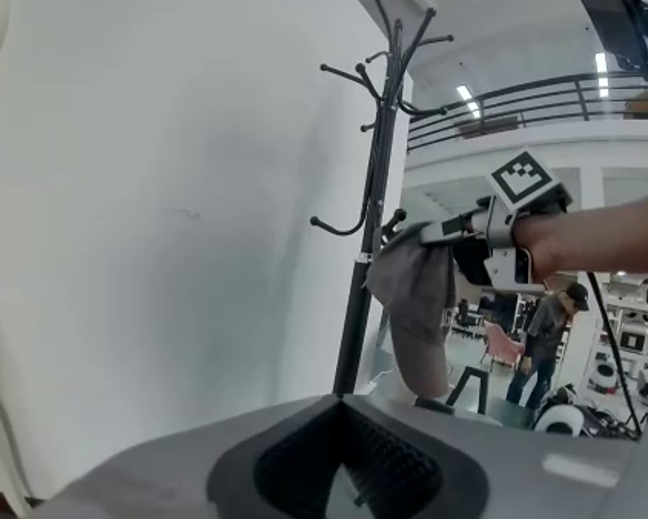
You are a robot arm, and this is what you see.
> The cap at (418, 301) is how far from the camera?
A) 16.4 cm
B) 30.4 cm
B
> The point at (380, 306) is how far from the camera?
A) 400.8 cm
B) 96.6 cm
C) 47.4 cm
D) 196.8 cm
B
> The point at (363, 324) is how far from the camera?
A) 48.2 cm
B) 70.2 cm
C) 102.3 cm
A
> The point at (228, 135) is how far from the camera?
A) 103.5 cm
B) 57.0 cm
B
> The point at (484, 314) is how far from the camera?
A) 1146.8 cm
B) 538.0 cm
B
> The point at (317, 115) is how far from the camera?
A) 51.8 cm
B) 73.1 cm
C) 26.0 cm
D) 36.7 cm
B
